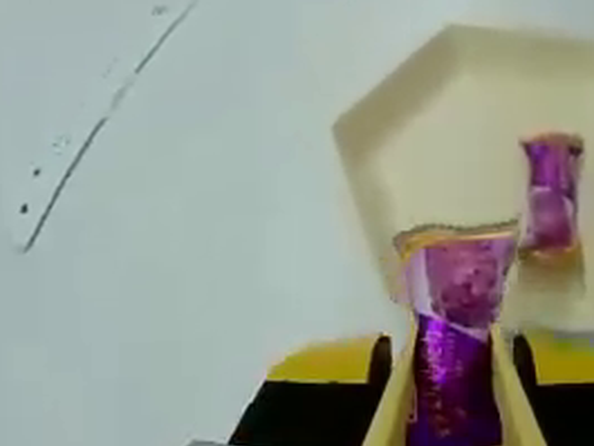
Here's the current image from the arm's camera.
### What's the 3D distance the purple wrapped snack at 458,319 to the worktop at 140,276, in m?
0.224 m

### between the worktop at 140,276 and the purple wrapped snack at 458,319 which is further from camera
The worktop

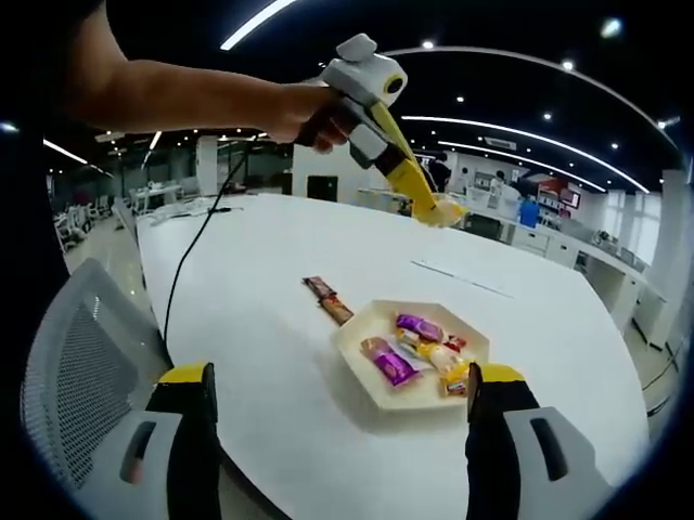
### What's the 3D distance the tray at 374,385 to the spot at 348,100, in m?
0.299 m

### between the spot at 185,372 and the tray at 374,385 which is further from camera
The tray at 374,385

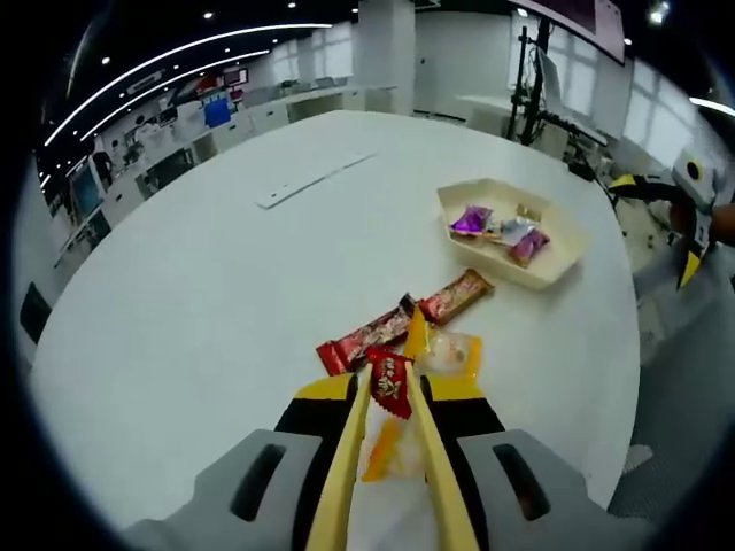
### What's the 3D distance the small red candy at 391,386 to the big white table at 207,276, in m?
0.283 m

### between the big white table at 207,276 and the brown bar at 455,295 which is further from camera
The big white table

